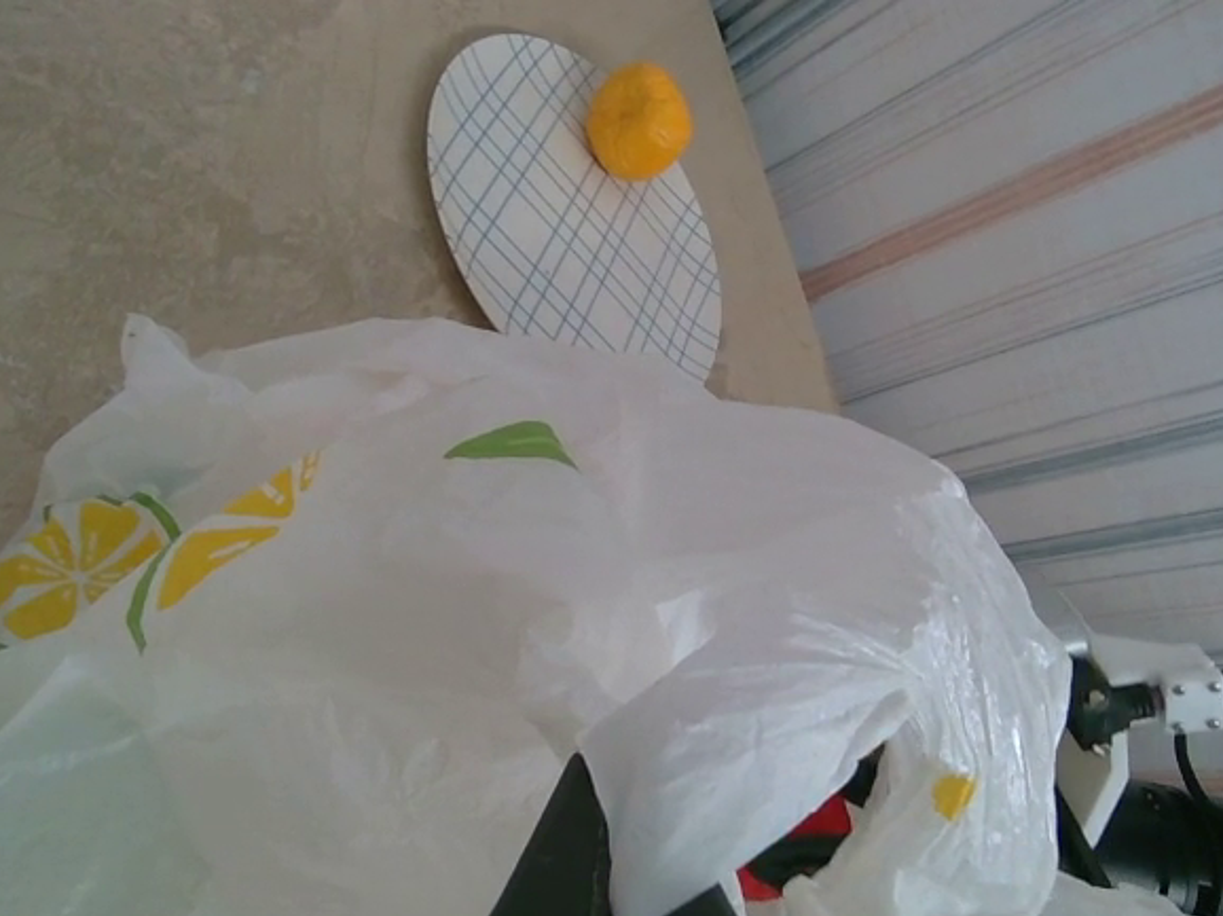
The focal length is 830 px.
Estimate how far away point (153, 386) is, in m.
0.286
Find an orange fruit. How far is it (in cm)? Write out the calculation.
Pixel: (640, 125)
Endpoints: (613, 74), (662, 173)
Size in the image = √((662 - 613)² + (173 - 74)²) = 110 px
Physical size ≈ 6.8 cm
Distance from the camera = focal length × physical size / size in the image = 830 × 6.8 / 110 = 51.3 cm
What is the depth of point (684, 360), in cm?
57.0
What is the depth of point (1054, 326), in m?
0.676
